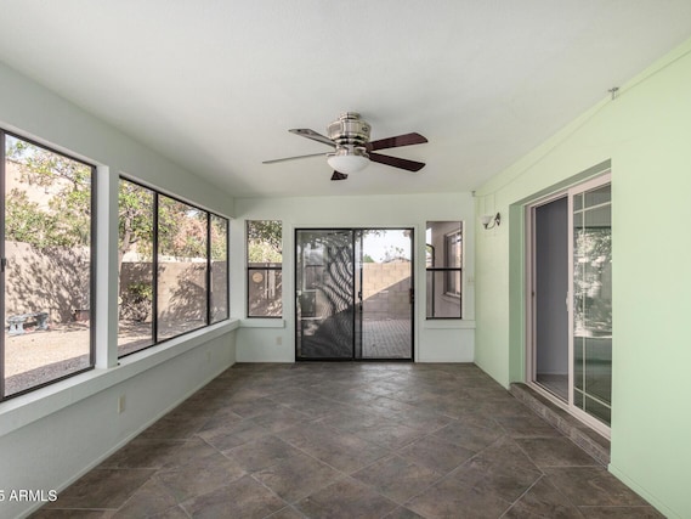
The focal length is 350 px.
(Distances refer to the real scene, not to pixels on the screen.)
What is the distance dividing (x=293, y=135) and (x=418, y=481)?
2.66m

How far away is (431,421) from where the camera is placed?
125 inches

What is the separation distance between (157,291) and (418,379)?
311 cm

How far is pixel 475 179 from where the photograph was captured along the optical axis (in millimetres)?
4296

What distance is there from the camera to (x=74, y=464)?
238 centimetres

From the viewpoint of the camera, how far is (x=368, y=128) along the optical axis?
236cm

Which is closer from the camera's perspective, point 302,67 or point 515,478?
point 302,67

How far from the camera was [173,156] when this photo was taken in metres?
3.45

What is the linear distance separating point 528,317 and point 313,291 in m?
2.94

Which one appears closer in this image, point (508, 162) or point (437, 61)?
point (437, 61)

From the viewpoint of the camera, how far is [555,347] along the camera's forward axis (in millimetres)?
4169

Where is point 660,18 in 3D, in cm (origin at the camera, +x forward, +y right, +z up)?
(151, 141, 107)

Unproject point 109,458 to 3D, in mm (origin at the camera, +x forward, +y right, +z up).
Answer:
(2642, -1719, -1460)

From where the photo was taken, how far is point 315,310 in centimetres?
534

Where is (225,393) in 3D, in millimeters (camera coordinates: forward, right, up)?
(4006, -1344, -1506)

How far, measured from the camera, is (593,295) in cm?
273

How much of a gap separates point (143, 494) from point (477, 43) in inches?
124

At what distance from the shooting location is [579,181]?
278cm

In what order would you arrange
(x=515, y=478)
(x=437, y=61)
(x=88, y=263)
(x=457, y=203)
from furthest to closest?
(x=457, y=203) → (x=88, y=263) → (x=515, y=478) → (x=437, y=61)

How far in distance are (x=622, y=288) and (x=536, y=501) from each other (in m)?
1.41

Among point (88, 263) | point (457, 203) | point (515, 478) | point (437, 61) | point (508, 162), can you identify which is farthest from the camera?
point (457, 203)

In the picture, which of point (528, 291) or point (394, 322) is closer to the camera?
point (528, 291)

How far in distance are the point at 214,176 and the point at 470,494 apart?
3.94m
